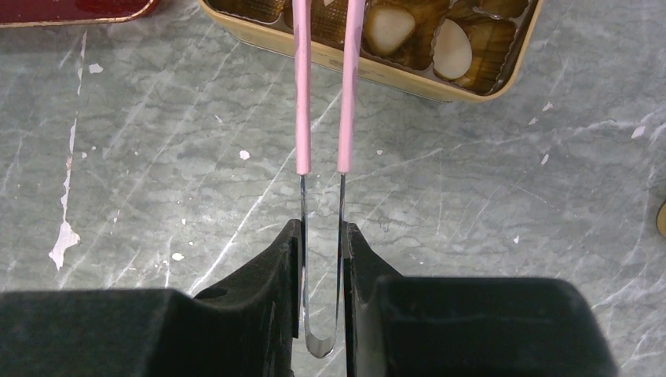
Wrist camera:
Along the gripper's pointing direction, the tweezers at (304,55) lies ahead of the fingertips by 1.7 inches.
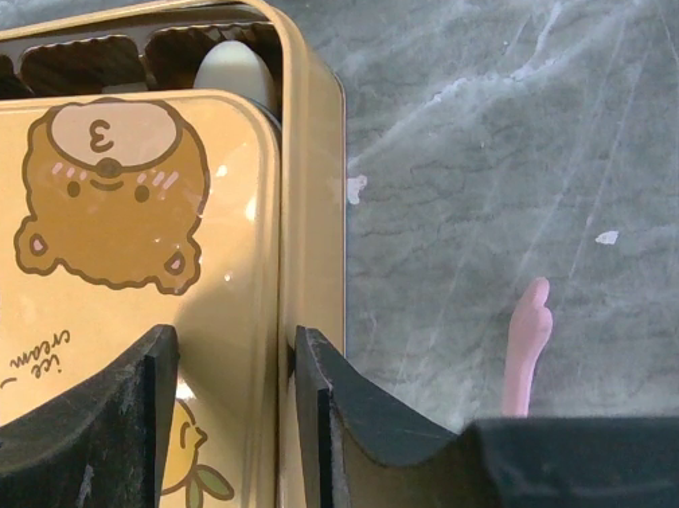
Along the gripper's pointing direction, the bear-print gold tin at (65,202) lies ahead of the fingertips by 1.4 inches.
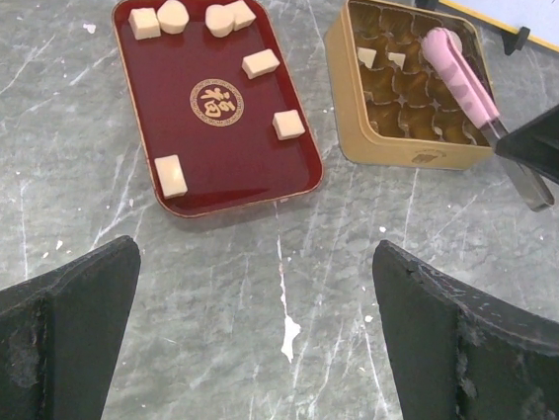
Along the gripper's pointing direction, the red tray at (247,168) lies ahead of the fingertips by 8.2 inches.
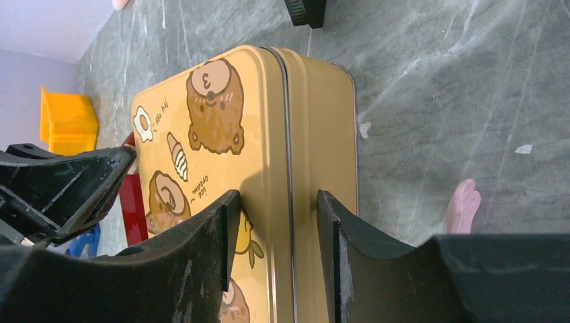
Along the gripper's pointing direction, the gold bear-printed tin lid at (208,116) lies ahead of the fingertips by 1.7 inches.
